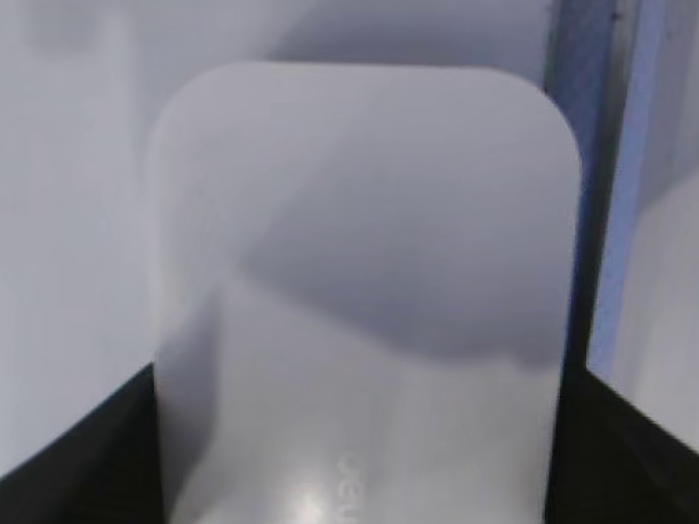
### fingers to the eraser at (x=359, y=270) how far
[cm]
approx. 3.3cm

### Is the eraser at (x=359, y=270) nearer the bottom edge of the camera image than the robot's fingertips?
no

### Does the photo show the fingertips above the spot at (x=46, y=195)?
no

